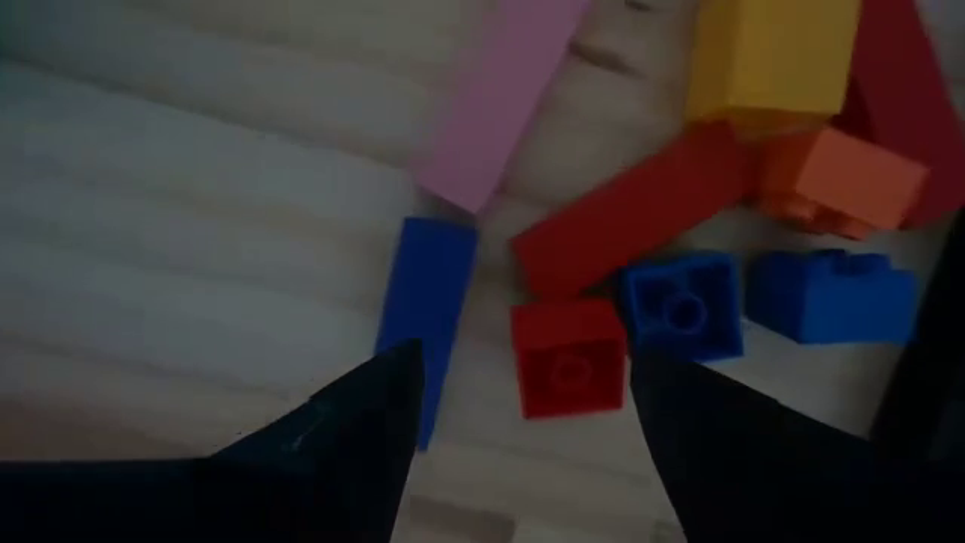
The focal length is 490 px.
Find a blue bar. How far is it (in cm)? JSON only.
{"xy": [427, 302], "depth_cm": 15.9}
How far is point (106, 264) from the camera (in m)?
0.17
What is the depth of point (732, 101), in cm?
13.7
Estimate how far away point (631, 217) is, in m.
0.15
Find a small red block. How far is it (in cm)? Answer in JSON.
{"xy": [569, 358], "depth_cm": 15.1}
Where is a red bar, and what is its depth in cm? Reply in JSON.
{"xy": [634, 204], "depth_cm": 15.5}
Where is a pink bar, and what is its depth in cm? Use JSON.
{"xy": [498, 98], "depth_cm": 14.9}
